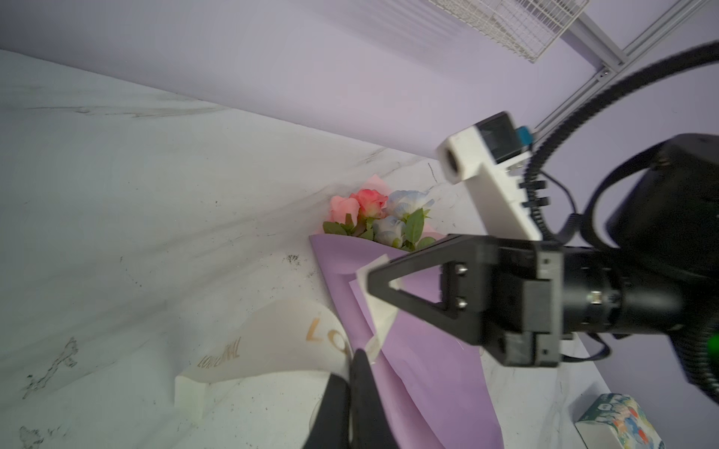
(1) the depth at the surface at (463, 428)?
(1) 31.1cm
(2) 17.3cm
Solution: 1
(2) What's the z-distance of the surface at (161, 228) from the camera?
(1) 8.4cm
(2) 33.3cm
(3) 16.7cm
(4) 66.4cm
Solution: 2
(3) Depth estimate for the surface at (384, 327), please.
(1) 35.1cm
(2) 19.0cm
Solution: 2
(4) In terms of depth, which comes first from the camera: the surface at (591, 281) or the surface at (193, 329)?
(1) the surface at (591, 281)
(2) the surface at (193, 329)
Solution: 1
(5) Quick one: depth of the surface at (250, 156)?
(1) 70.6cm
(2) 46.0cm
(3) 108.2cm
Solution: 2
(6) how far away is the surface at (66, 159) from the camera in this shot
(1) 16.2cm
(2) 130.8cm
(3) 32.6cm
(4) 65.3cm
Solution: 3
(7) The surface at (66, 159) and the surface at (193, 329): distance?
(1) 39.9cm
(2) 59.4cm
(3) 26.8cm
Solution: 3
